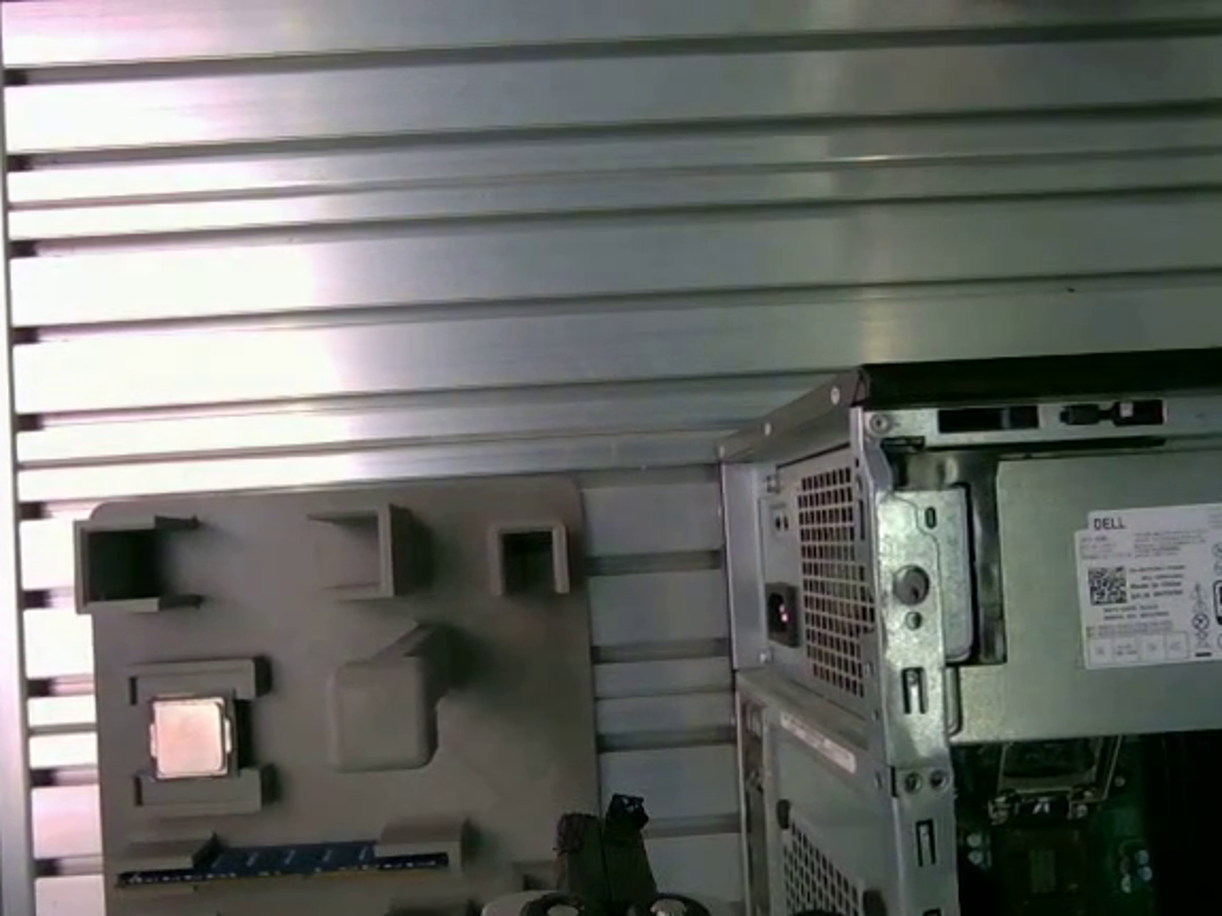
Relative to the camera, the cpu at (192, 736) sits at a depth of 0.357 meters.
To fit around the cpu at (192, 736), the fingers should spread 0.035 meters.
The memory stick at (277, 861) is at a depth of 0.354 meters.
